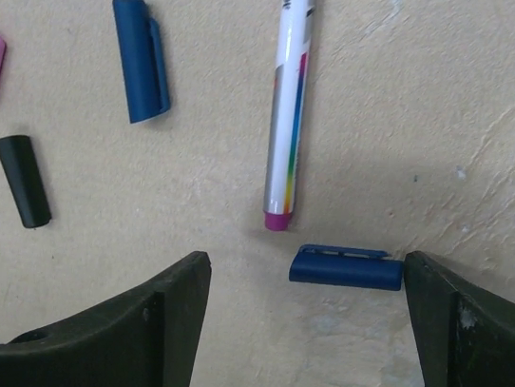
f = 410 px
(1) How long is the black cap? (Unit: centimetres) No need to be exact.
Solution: 4
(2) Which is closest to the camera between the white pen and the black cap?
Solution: white pen
